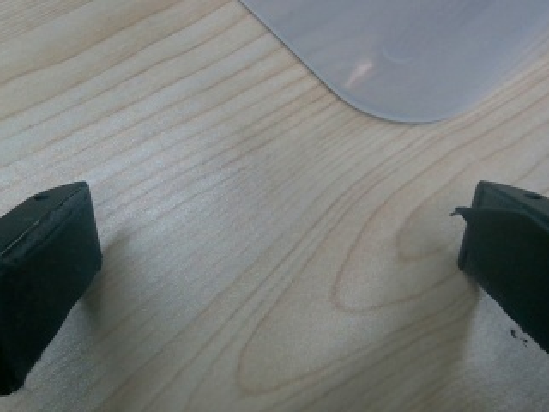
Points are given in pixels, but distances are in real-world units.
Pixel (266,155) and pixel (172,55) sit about 1.9 inches from each other.
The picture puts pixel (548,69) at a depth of 5.0 inches.
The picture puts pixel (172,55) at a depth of 4.7 inches.
